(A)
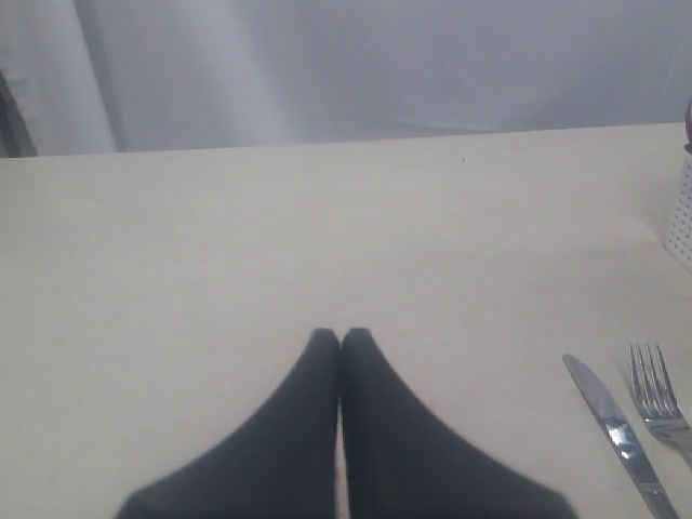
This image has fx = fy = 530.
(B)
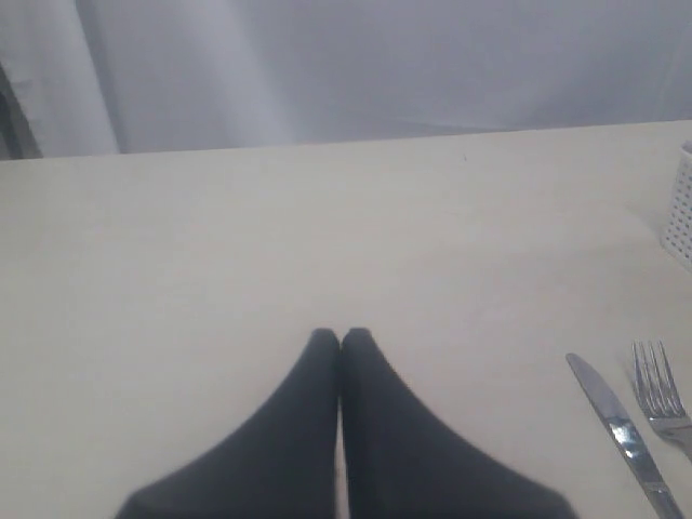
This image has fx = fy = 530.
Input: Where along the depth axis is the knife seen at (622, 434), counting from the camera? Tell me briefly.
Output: Estimated at 310 millimetres.
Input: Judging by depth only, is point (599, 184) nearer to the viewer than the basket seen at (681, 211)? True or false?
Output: False
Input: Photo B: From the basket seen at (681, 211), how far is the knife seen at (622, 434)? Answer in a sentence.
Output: It's about 234 millimetres.
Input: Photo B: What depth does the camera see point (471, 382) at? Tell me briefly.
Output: About 350 millimetres.
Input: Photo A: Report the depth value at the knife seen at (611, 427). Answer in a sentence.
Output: I'd say 320 millimetres.
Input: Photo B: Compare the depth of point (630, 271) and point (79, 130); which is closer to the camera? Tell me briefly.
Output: Point (630, 271).
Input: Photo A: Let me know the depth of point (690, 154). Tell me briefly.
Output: 429 millimetres.
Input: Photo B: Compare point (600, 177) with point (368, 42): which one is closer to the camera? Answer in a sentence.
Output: Point (600, 177) is nearer the lens.
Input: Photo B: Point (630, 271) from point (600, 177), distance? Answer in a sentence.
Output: It's about 179 millimetres.
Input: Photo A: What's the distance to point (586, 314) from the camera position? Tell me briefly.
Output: Looks like 402 millimetres.
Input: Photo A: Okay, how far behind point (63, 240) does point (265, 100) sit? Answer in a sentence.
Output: Point (265, 100) is farther by 296 millimetres.
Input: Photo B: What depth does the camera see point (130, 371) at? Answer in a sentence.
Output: Point (130, 371) sits about 368 millimetres away.
